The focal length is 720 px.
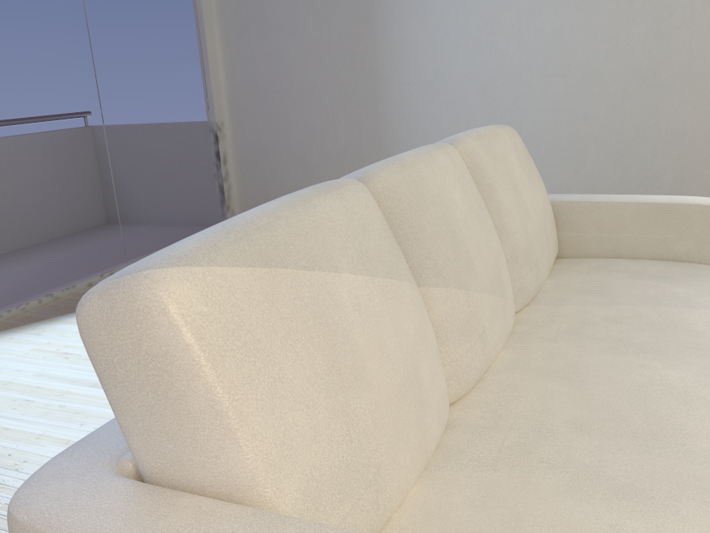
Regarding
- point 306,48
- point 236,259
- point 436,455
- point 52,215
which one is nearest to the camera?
point 236,259

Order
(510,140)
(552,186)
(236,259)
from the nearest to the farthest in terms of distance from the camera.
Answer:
(236,259), (510,140), (552,186)

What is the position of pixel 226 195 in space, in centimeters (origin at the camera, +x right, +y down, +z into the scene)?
(-91, -50, 510)

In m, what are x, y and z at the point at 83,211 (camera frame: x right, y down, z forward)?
(-1.48, -0.30, 3.96)

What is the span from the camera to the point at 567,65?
403 cm

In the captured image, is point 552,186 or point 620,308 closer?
point 620,308

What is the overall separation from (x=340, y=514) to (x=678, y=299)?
1.37 m

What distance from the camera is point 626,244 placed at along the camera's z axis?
240cm

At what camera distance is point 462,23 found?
4208 mm

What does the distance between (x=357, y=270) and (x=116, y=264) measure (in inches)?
132

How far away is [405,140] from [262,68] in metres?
1.12

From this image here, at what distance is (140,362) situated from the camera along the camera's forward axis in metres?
0.86

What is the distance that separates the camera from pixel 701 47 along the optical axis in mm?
3728

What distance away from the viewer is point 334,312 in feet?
3.46

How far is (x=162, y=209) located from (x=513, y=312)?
3195 millimetres

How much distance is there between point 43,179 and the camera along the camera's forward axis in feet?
12.1

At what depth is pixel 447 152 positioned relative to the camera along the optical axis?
1742 millimetres

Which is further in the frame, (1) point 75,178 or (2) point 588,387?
(1) point 75,178

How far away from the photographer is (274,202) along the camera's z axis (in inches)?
43.8

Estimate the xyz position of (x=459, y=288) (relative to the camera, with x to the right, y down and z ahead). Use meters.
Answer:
(0.22, 0.05, 1.50)

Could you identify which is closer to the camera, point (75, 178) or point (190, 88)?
point (75, 178)

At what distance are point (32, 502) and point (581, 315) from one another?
1.44 meters

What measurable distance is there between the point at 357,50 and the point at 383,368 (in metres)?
3.73
